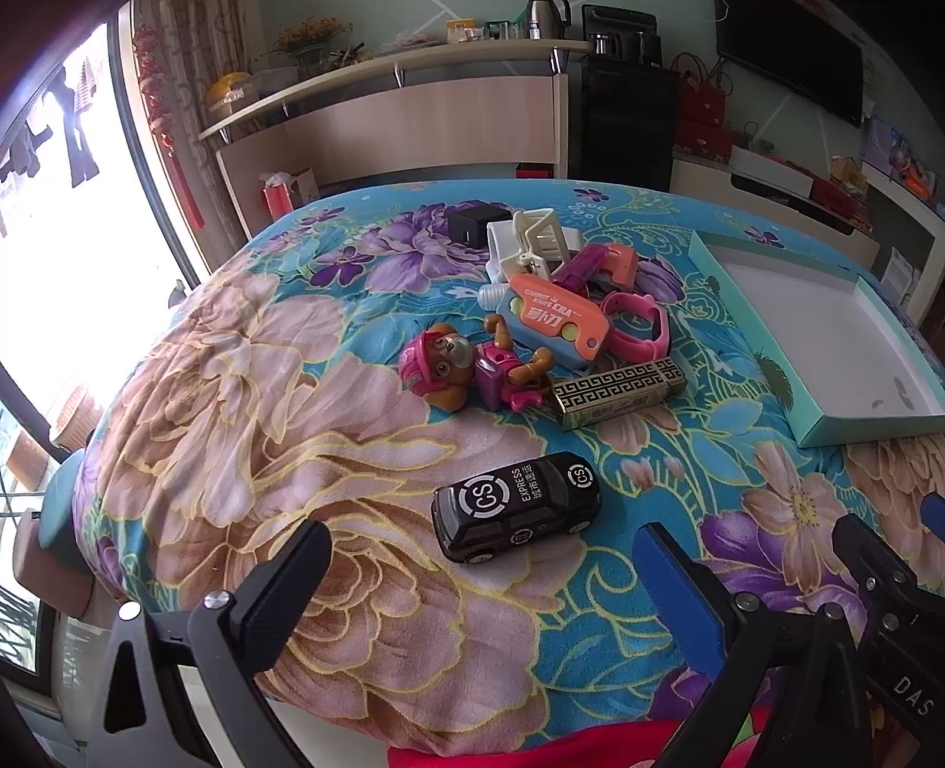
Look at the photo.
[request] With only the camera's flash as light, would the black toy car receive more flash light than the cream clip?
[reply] yes
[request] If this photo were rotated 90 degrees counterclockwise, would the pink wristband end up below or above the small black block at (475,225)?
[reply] above
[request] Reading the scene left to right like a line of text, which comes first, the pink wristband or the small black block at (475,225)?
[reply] the small black block
